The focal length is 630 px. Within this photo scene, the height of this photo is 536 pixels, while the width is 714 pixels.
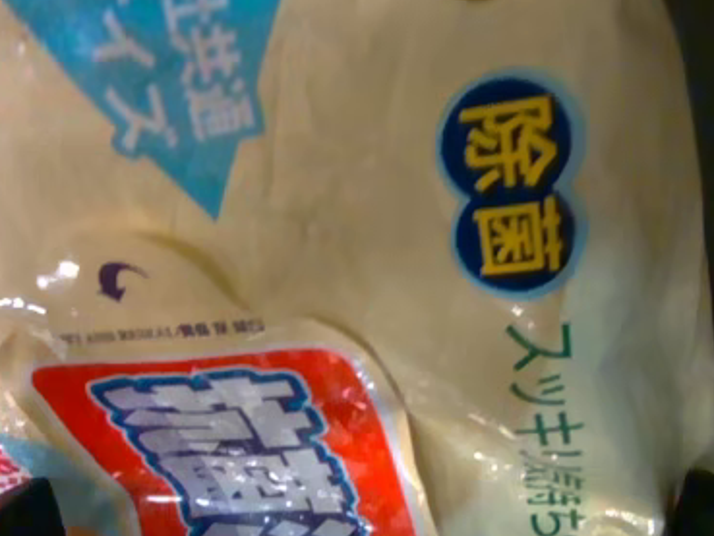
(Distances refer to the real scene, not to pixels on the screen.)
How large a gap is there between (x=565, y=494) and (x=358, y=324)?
1.33 inches

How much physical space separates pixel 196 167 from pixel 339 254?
0.019m

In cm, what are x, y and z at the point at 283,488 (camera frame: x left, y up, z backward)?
(1.0, -3.0, -8.4)

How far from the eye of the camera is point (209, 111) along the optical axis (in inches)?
2.83

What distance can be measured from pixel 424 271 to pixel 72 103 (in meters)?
0.046

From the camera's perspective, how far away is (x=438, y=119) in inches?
2.71

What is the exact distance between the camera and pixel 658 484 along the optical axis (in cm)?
8.0

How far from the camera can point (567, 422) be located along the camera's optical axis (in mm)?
75

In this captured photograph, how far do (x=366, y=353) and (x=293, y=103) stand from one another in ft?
0.099

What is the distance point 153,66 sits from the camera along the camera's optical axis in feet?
0.235

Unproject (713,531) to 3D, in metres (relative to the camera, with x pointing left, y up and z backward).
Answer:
(-0.047, -0.035, -0.079)

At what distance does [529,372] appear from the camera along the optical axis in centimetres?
7.4

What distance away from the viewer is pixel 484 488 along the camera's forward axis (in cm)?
7.8

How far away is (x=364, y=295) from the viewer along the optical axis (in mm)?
76

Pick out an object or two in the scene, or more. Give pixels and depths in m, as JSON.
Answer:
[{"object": "cream packet", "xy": [337, 229], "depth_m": 0.074}]
